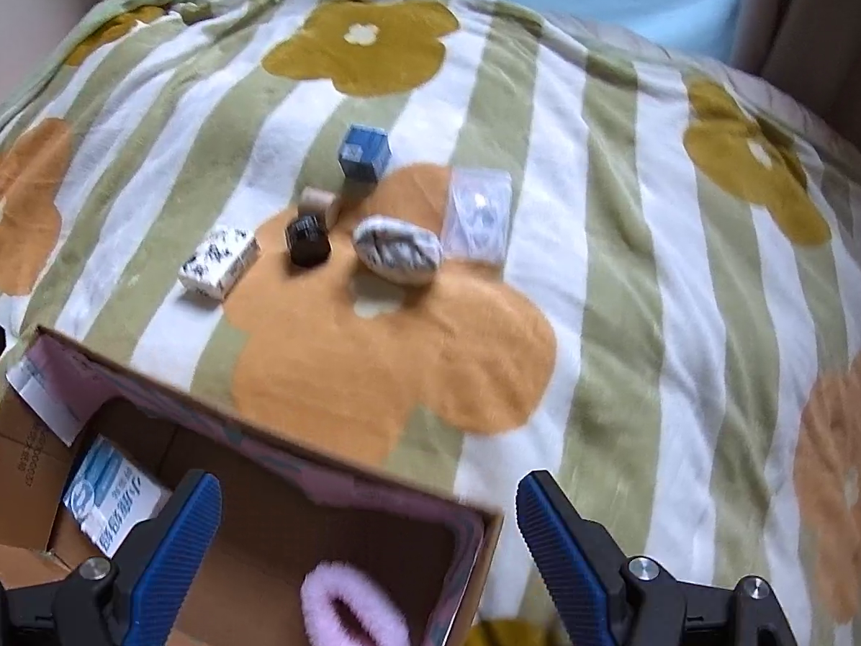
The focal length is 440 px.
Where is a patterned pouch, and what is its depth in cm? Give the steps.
Position in the image: (397, 247)
Edges: (353, 232), (438, 268)
Span in pixels = sqrt((438 - 353)**2 + (268 - 232)**2) = 92 px
Actual span ~ 6.8 cm
Distance from the camera = focal length * actual span / span in pixels = 440 * 6.8 / 92 = 32.5 cm
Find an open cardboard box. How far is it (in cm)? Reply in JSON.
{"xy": [268, 614], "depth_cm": 25.8}
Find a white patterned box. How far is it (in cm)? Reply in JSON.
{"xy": [217, 262], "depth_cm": 35.1}
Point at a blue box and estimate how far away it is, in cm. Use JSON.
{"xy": [364, 153], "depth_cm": 35.7}
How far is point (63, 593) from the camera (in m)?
0.062
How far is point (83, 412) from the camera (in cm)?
30.1
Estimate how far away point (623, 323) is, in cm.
29.7
